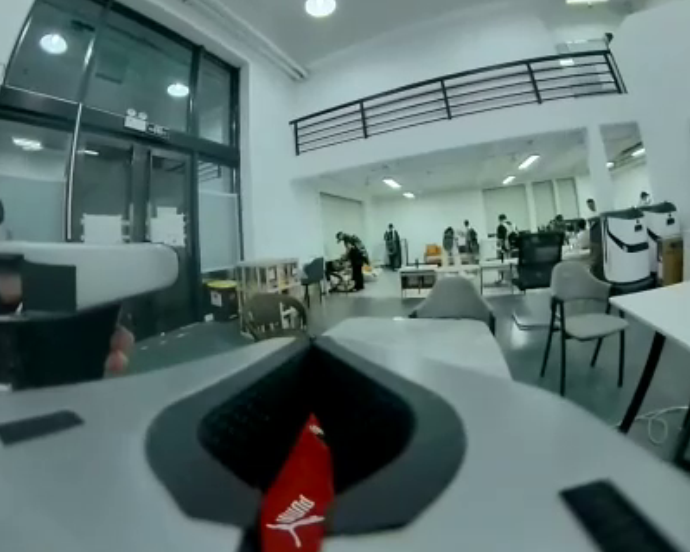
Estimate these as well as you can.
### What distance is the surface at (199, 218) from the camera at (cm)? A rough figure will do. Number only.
345

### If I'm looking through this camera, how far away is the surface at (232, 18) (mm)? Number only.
2586

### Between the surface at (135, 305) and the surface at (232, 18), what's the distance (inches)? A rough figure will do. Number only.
178

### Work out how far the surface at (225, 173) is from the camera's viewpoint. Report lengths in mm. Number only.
3832

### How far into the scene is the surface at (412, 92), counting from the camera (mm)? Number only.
3909

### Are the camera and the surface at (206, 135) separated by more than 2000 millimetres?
Yes.

